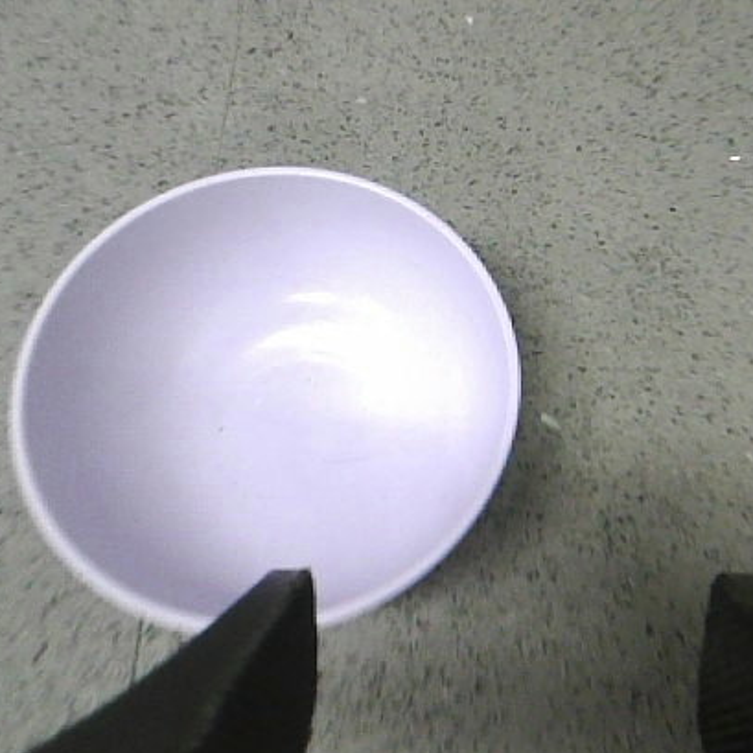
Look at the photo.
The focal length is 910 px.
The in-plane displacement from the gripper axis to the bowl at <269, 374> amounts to 7.7 centimeters left and 2.5 centimeters down.
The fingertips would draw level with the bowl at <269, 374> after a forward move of 18.2 centimeters.
